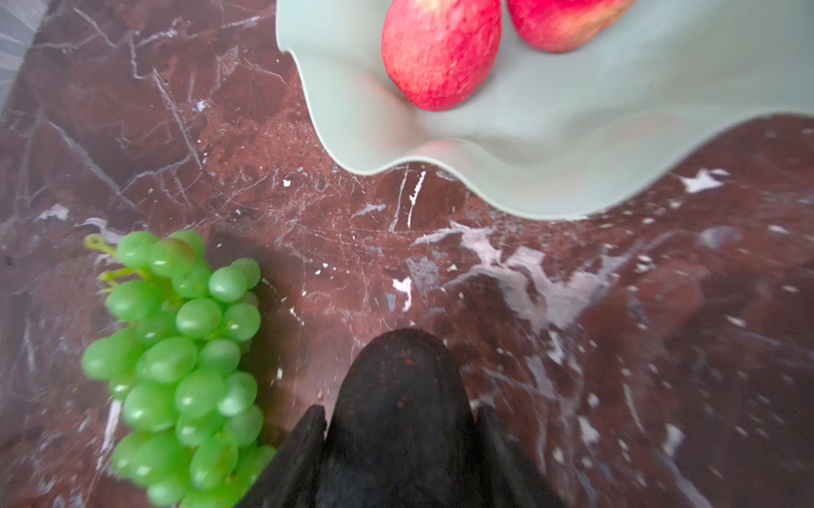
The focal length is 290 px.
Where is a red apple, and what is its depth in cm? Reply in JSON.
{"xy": [442, 36], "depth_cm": 12.0}
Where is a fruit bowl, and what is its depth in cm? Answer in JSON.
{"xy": [572, 129], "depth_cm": 13.8}
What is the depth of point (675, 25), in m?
0.128
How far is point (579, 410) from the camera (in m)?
0.121
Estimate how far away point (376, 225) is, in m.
0.168
